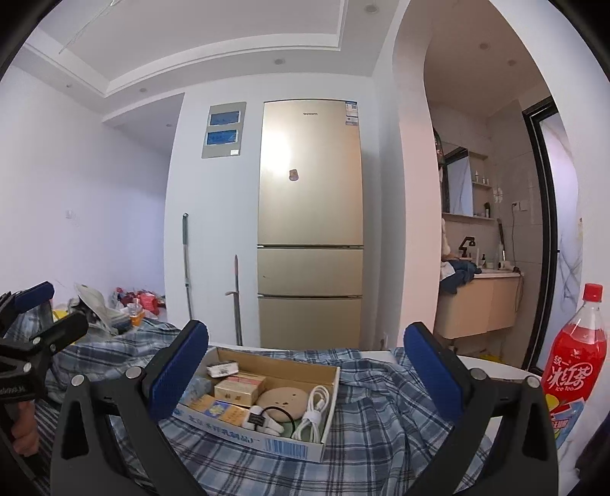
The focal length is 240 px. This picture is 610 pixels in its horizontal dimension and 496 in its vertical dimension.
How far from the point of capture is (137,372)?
0.060m

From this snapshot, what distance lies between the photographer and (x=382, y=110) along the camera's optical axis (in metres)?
1.437

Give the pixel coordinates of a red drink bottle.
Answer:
(575,366)

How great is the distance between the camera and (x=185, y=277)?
168.1 centimetres

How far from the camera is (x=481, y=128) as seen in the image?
5.091ft

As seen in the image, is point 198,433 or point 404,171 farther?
point 404,171

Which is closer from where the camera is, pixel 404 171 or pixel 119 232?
pixel 404 171

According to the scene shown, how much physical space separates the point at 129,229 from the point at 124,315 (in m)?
2.833

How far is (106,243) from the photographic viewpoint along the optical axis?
216.3cm

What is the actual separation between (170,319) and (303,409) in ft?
6.145

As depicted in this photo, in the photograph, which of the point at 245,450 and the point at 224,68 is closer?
the point at 245,450

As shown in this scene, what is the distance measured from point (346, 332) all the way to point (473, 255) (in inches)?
50.68

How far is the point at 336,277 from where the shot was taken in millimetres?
1143

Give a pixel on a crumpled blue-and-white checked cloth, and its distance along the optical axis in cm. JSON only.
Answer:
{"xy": [381, 427], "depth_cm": 24.4}

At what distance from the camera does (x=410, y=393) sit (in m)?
0.269

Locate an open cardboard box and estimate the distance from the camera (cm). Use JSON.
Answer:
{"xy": [267, 445], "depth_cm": 20.0}

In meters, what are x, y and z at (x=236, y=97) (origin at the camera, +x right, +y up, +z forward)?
(-0.580, 1.345, 1.617)

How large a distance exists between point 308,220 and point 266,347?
2.294 ft

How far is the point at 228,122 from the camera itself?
5.335 ft

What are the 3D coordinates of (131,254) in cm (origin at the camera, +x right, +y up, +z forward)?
(-240.3, 0.7, 261.9)
